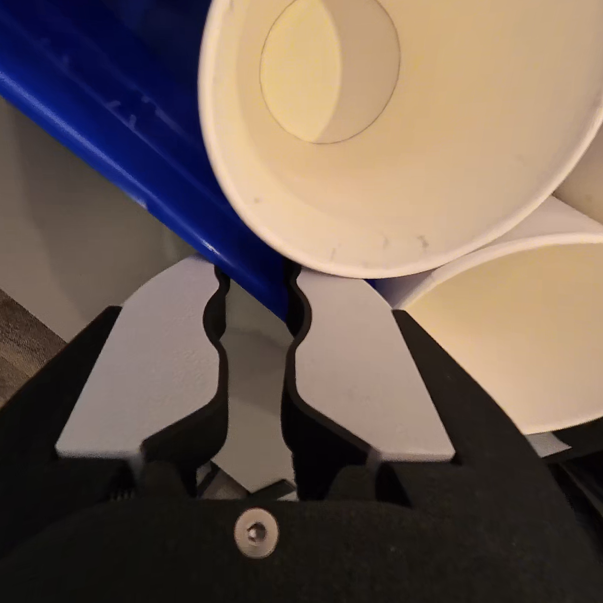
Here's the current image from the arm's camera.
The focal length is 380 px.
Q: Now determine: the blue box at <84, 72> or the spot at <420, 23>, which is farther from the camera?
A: Looks like the spot at <420, 23>.
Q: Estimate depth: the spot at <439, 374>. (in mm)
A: It's roughly 84 mm from the lens.
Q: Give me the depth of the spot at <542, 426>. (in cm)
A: Maybe 16.1 cm.
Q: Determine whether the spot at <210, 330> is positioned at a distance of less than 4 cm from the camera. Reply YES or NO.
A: NO.
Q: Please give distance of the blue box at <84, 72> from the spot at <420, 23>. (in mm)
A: About 110 mm apart.
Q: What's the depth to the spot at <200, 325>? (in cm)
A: 8.8 cm, roughly.
